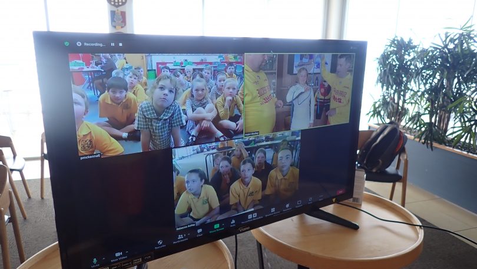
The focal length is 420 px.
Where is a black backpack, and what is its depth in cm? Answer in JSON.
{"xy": [381, 148], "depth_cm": 263.1}
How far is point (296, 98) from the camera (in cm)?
117.4
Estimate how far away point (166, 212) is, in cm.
105.3
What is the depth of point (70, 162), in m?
0.92
